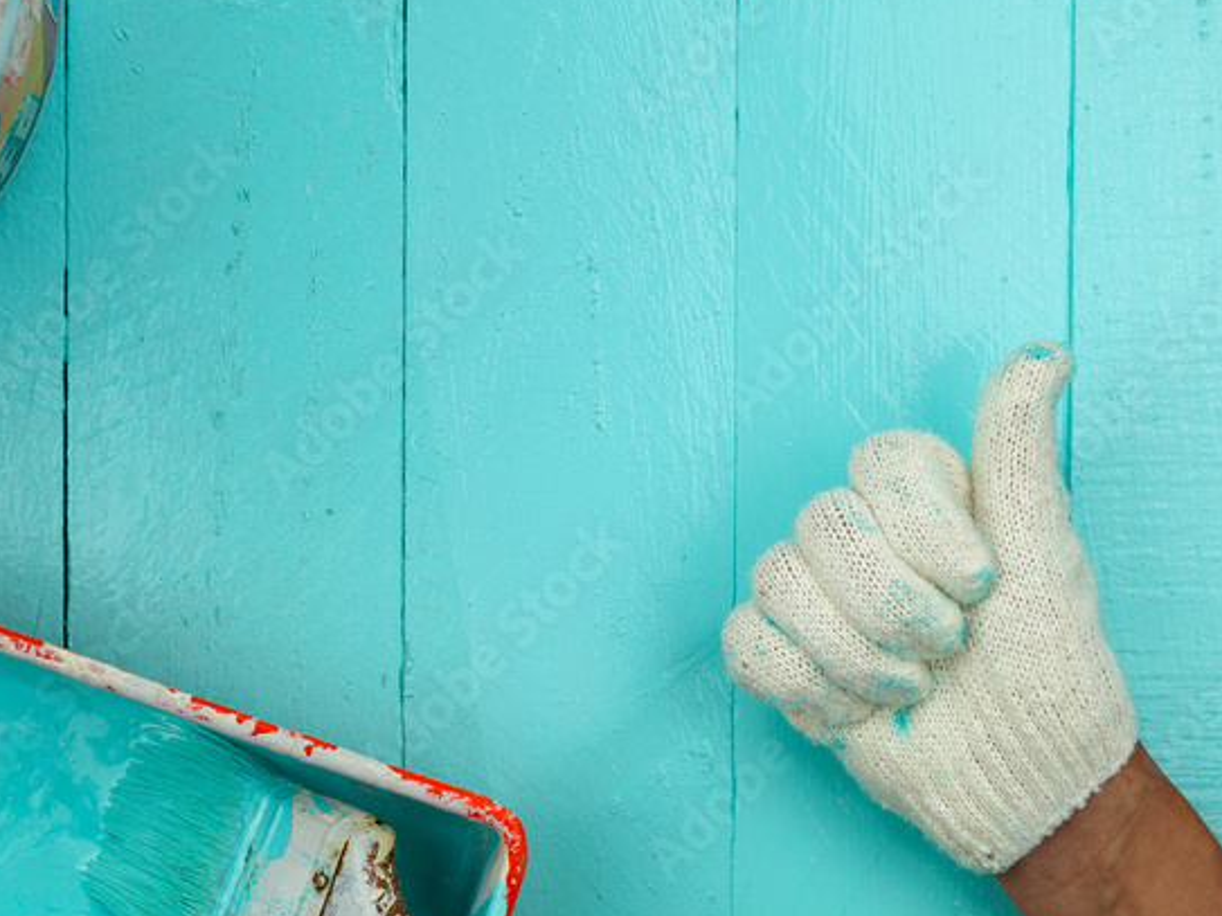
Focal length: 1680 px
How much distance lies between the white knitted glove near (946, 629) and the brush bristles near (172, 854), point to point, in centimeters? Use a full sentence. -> A straight line from the white knitted glove near (946, 629) to the brush bristles near (172, 854) would be 24.2 cm long.
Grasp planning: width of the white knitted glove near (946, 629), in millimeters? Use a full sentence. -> The white knitted glove near (946, 629) is approximately 114 mm in width.
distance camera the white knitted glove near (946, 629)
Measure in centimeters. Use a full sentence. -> The white knitted glove near (946, 629) is at a depth of 50.9 cm.
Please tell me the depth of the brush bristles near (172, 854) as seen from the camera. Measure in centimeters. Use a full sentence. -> In camera coordinates, the brush bristles near (172, 854) has a depth of 50.4 cm.
